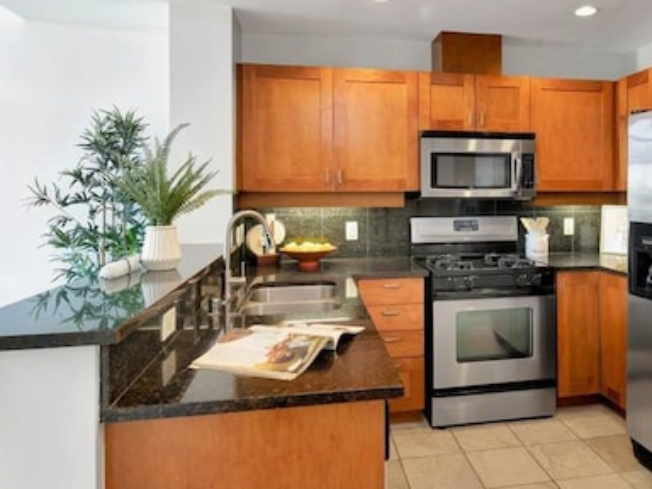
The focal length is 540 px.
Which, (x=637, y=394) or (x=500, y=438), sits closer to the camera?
(x=637, y=394)

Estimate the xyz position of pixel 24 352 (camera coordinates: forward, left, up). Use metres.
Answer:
(1.19, 0.58, -0.21)

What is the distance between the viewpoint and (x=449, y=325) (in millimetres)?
3162

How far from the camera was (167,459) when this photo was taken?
130cm

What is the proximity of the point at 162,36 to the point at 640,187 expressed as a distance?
3044 millimetres

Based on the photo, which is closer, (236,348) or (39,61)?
(236,348)

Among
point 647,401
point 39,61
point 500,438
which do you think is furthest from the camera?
point 39,61

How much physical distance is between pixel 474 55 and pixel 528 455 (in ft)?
8.07

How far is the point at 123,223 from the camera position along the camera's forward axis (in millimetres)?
3350

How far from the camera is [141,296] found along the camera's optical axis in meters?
1.57

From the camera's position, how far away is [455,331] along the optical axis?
317 centimetres

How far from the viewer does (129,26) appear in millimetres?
3535

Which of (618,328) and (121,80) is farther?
(121,80)

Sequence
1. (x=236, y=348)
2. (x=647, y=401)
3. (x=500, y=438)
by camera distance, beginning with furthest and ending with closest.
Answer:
1. (x=500, y=438)
2. (x=647, y=401)
3. (x=236, y=348)

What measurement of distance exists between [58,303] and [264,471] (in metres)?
0.67

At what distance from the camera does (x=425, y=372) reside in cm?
324

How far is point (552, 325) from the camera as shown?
10.5ft

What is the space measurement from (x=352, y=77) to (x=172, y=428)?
8.54ft

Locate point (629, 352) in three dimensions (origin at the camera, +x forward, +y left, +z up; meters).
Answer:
(2.59, -1.55, -0.55)

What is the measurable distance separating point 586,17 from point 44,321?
315 cm

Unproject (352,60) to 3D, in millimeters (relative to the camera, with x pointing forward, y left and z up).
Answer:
(3669, -191, 1268)

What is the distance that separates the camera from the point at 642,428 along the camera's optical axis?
2495mm

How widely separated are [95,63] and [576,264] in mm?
3312
